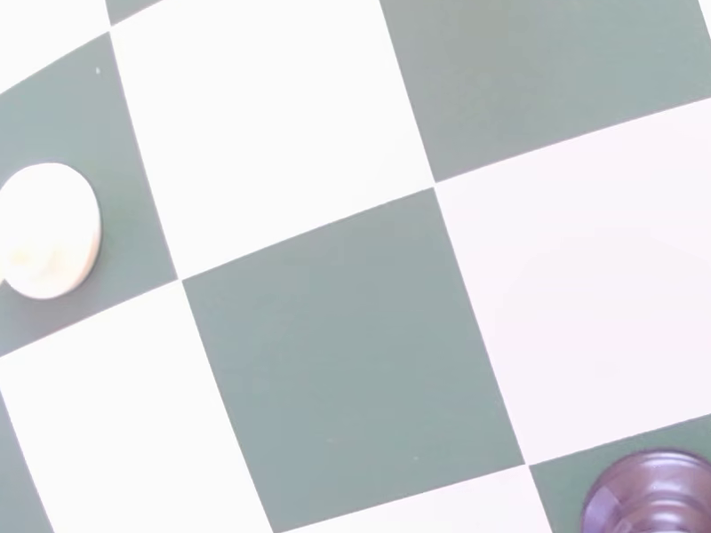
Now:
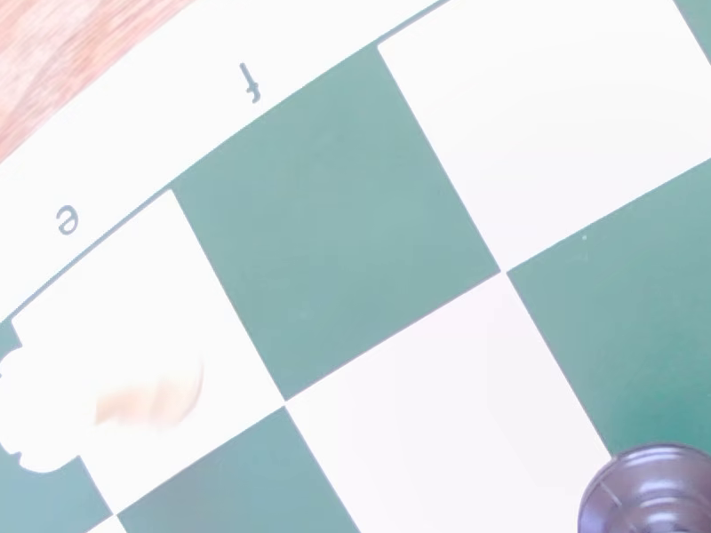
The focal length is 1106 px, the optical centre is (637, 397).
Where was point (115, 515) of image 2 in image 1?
out of view
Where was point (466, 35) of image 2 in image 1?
out of view
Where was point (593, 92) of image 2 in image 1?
out of view
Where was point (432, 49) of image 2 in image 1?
out of view
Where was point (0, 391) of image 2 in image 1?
out of view
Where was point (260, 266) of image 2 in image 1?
out of view
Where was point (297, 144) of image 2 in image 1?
out of view
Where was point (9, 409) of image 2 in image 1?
out of view
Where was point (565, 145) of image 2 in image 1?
out of view
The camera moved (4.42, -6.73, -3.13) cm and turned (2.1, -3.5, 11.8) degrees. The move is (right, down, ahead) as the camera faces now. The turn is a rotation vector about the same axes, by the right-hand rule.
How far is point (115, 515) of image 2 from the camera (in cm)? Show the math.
Same point in image 1: out of view, so can't triangulate
Estimated depth ≈ 15.8 cm
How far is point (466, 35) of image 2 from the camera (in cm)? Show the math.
Same point in image 1: out of view, so can't triangulate
Estimated depth ≈ 14.1 cm
